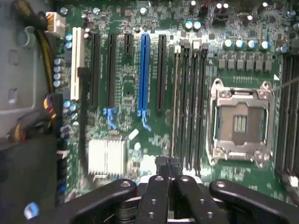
The real-world distance between the finned silver heatsink at (x=107, y=156) and the ram at (x=175, y=104) is approximately 10.4cm.
To grasp the finned silver heatsink at (x=107, y=156), the gripper must open about 4.5cm.
By my estimate, the board at (x=125, y=93) is 25.4cm from the camera.
